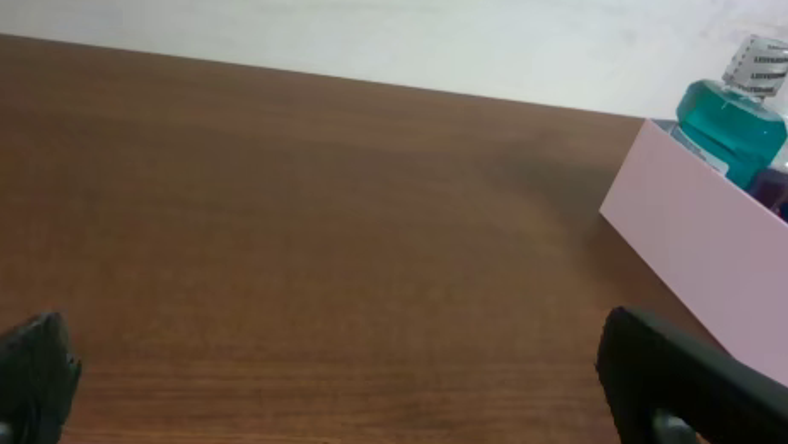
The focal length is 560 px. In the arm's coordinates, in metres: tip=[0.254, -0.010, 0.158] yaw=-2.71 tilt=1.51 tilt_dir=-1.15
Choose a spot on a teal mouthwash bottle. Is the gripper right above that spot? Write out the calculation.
Teal mouthwash bottle: at (729, 130)
Spot straight below the gripper: below the image
Gap right in the image: about 0.282 m
Gap up in the image: about 0.269 m
Image right, in the arm's axes = (cos(yaw), sin(yaw)) = (cos(-2.71), sin(-2.71)) = (-0.908, -0.418)
Image up, in the arm's axes = (-sin(yaw), cos(yaw)) = (0.418, -0.908)
Move = gap right * image right + gap up * image up = 0.282 * (-0.908, -0.418) + 0.269 * (0.418, -0.908) = (-0.144, -0.362) m
New position = tip + move = (0.254, -0.010) + (-0.144, -0.362) = (0.110, -0.372) m
Length of the move = sqrt((-0.144)^2 + (-0.362)^2) = 0.390 m
Lined up (within 0.02 m)? 0.390 >= 0.02, so no
